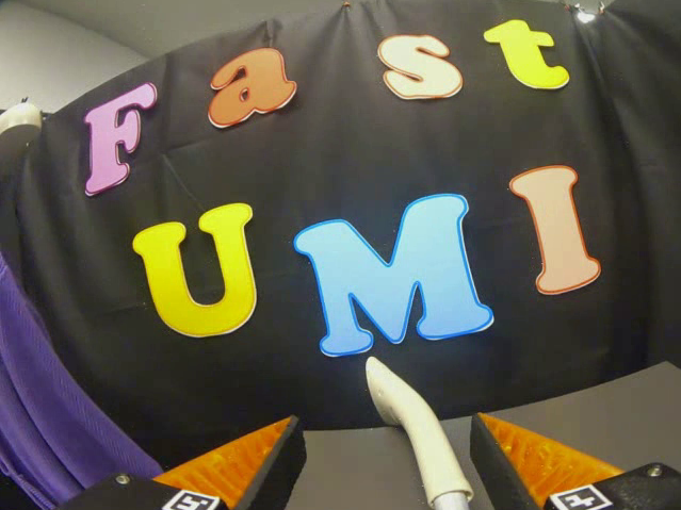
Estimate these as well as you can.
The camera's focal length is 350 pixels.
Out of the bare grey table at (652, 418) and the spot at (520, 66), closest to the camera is the bare grey table at (652, 418).
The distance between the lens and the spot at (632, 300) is 58.7 centimetres.
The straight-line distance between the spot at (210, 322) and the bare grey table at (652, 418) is 79.3 centimetres.
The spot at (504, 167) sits 64.9 centimetres from the camera.
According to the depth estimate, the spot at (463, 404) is 64.4 centimetres from the camera.
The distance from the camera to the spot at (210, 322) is 72.3 centimetres.
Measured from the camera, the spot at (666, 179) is 50.8 centimetres away.
